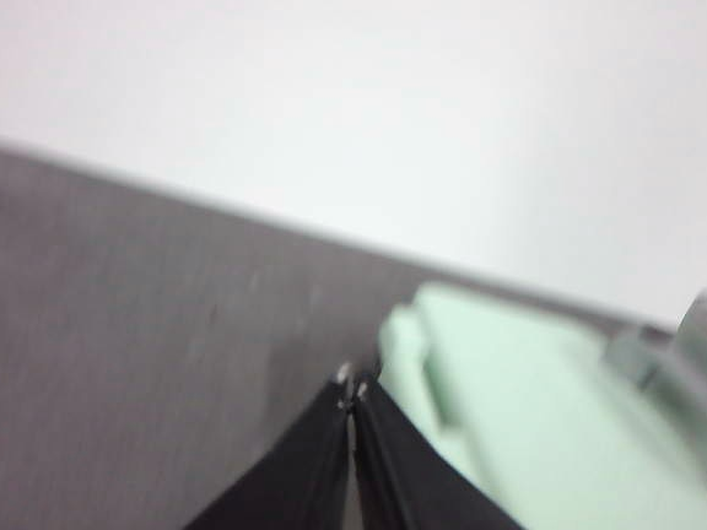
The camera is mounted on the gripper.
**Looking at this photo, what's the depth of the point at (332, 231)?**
75.2 centimeters

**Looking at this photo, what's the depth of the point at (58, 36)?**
63.2 centimeters

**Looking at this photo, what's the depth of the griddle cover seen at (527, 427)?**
29.7 centimeters

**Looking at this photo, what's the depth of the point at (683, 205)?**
78.4 centimeters

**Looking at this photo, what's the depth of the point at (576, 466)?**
27.6 centimeters

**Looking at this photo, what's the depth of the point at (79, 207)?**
59.1 centimeters

